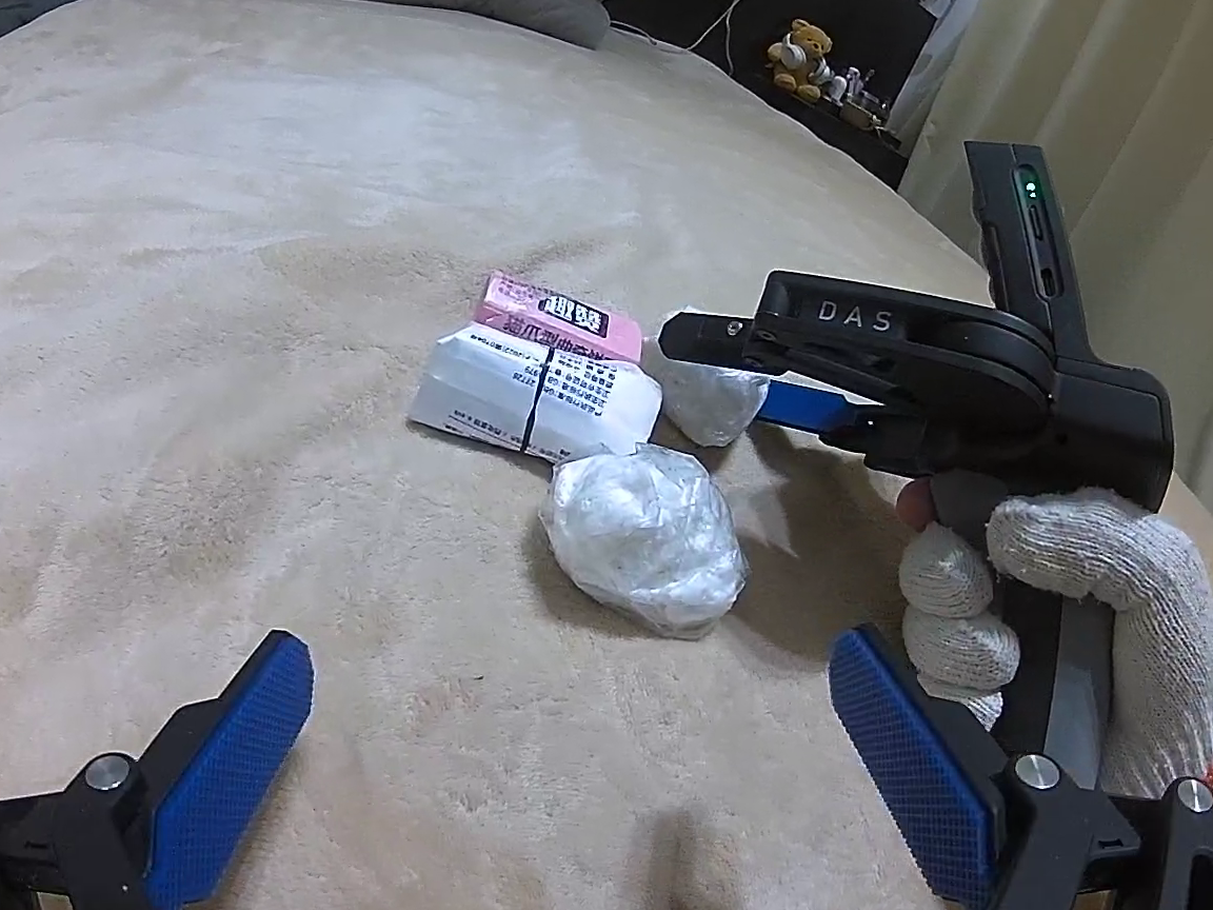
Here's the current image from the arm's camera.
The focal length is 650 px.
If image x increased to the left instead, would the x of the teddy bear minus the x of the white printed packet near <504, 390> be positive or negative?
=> negative
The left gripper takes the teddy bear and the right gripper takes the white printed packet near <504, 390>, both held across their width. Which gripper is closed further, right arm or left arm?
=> right arm
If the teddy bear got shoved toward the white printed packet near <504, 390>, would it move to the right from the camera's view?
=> no
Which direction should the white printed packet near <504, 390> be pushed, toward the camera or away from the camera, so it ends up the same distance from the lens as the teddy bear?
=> away from the camera
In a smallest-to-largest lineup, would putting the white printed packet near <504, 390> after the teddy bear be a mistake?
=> yes
